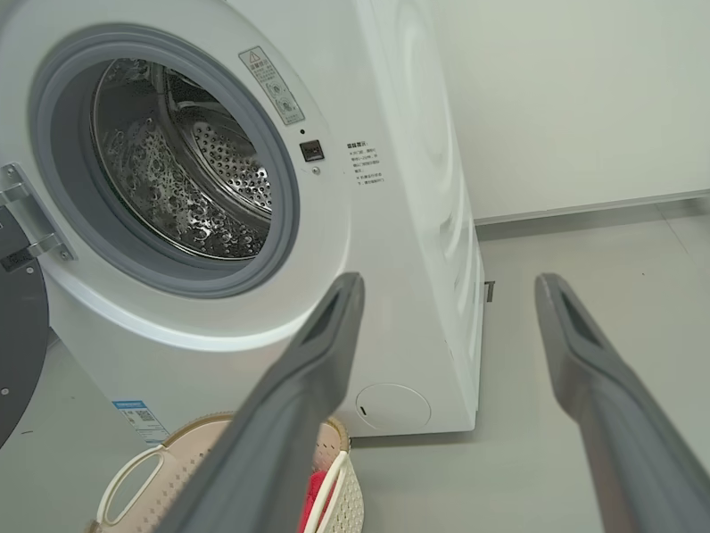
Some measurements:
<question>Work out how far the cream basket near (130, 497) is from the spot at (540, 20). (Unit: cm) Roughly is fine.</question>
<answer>112 centimeters</answer>
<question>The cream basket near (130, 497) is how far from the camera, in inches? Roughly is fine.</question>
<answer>25 inches</answer>
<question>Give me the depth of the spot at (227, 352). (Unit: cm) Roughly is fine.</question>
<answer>68 centimeters</answer>
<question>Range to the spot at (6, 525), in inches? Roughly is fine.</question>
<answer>33 inches</answer>
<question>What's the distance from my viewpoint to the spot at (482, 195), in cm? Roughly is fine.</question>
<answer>112 centimeters</answer>
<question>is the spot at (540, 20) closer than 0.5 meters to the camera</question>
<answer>no</answer>
